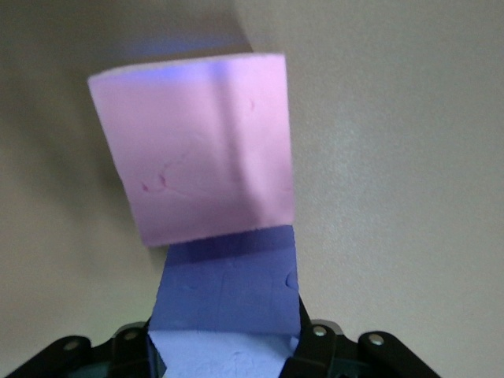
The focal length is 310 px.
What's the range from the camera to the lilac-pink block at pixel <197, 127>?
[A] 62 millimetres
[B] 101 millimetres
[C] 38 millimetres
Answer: [B]
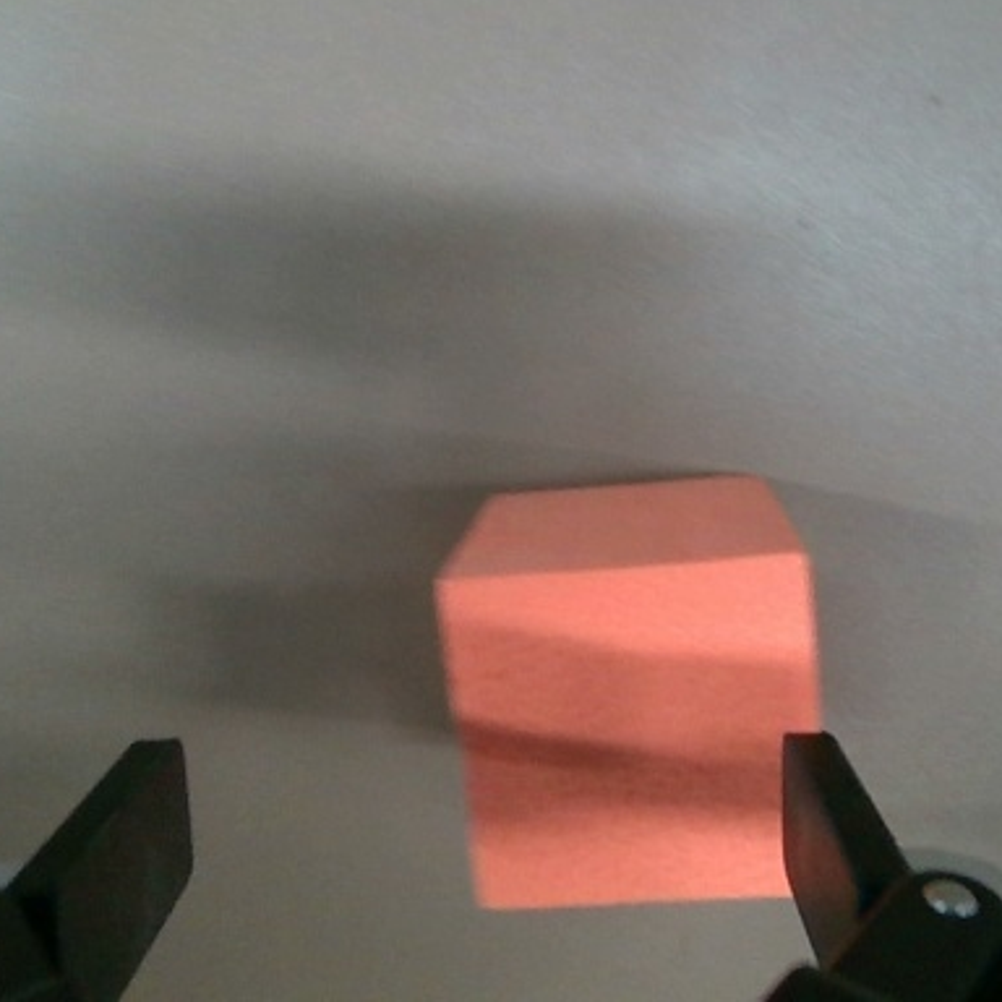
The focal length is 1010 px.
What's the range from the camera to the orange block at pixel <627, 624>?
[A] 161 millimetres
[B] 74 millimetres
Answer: [A]
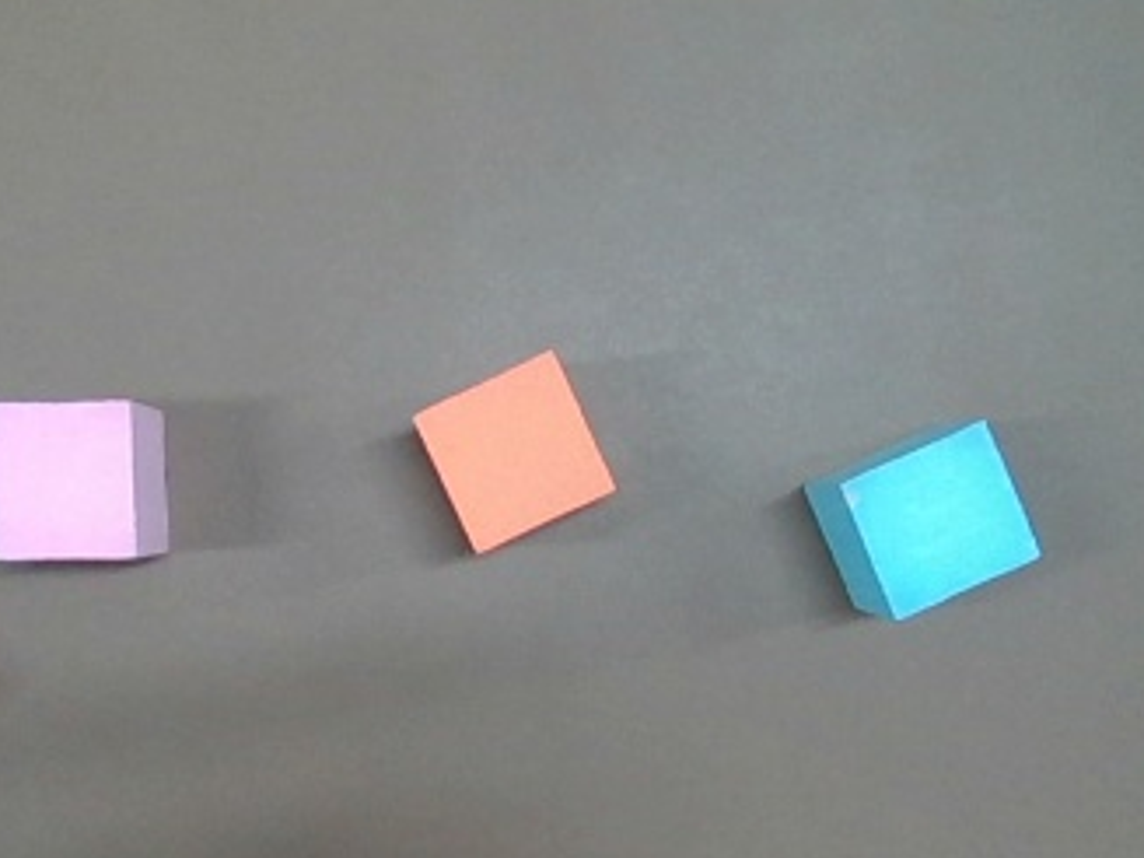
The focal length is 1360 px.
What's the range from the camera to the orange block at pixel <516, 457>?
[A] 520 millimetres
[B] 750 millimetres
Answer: [A]
